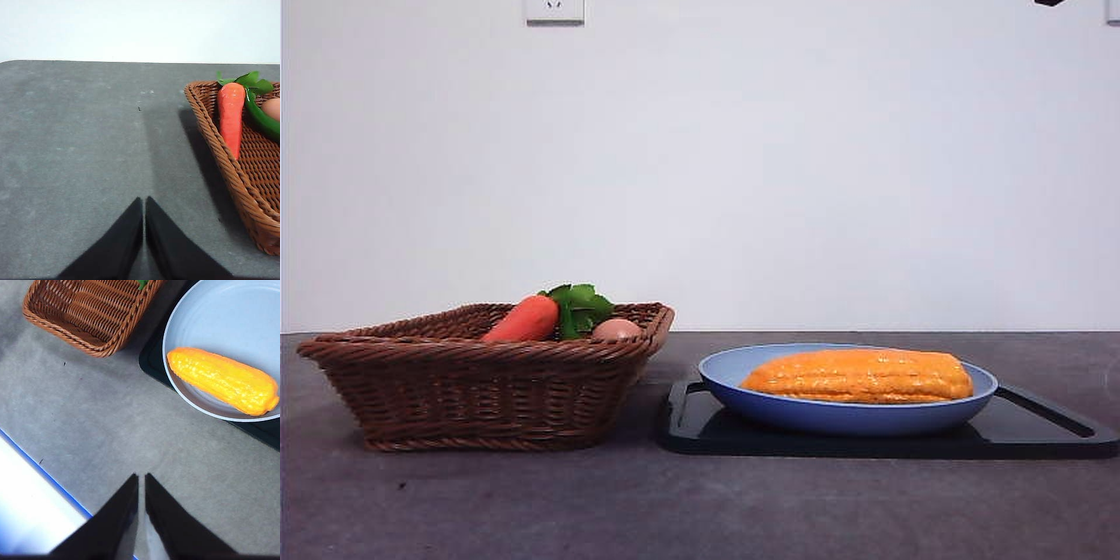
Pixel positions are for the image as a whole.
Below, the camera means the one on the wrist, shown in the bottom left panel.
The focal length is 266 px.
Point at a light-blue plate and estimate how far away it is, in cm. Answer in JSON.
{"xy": [254, 311], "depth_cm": 33.4}
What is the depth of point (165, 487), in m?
0.333
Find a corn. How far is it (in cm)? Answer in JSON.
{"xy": [222, 381], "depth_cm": 29.2}
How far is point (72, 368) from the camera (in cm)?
42.9
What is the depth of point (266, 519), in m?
0.287
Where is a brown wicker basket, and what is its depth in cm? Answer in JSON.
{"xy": [85, 308], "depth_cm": 43.0}
